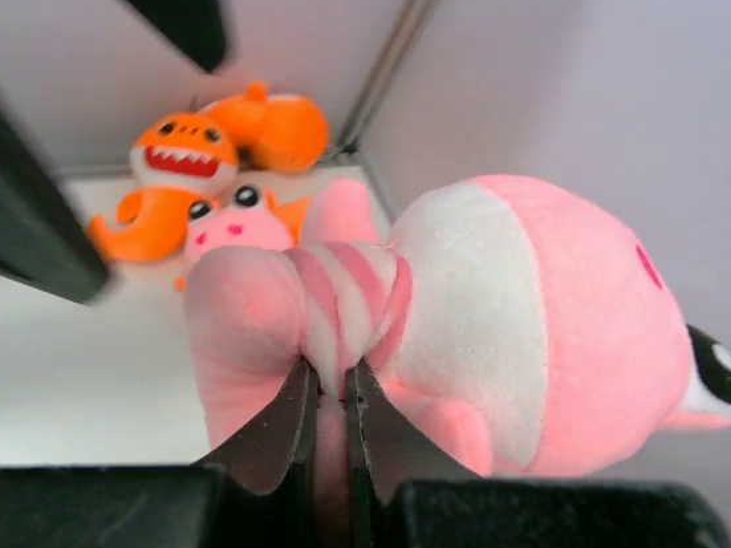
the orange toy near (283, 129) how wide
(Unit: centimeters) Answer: I'd say 12.9 cm.
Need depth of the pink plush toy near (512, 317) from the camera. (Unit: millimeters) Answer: Roughly 138 mm.
